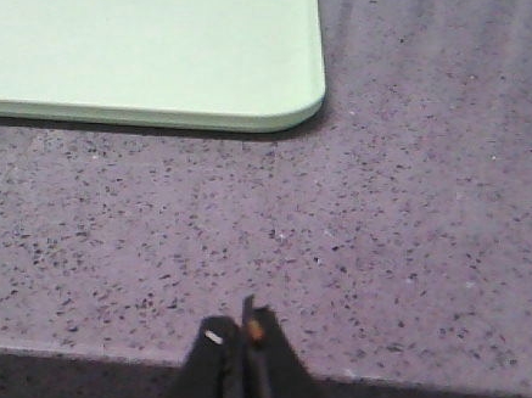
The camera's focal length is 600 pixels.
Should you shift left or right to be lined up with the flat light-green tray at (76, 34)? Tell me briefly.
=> My answer: left.
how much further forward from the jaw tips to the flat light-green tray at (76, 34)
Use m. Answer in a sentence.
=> The flat light-green tray at (76, 34) is 0.28 meters ahead.
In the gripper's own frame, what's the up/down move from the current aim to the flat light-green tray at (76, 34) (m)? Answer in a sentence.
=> That's 0.03 meters up, gripper frame.
